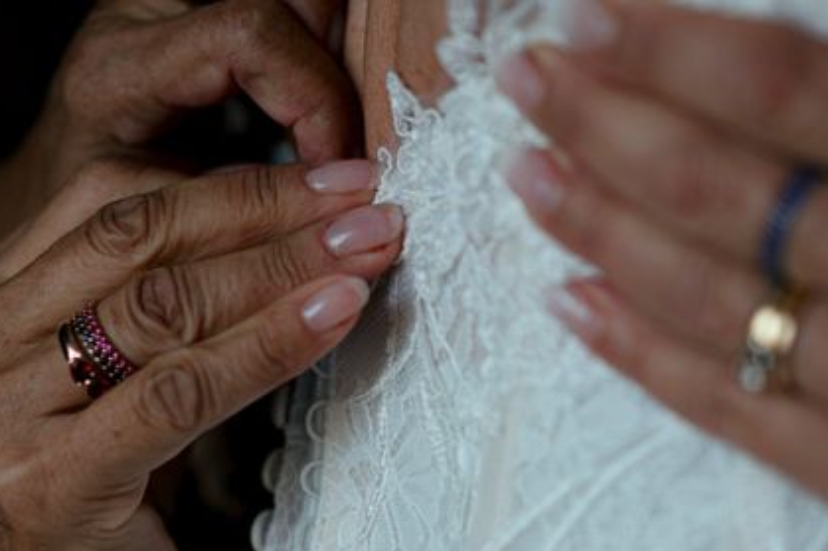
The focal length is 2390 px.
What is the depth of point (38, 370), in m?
0.504
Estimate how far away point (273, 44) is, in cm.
51.8
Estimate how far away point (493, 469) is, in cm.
42.5
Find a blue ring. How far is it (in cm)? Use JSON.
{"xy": [785, 224], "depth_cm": 38.3}
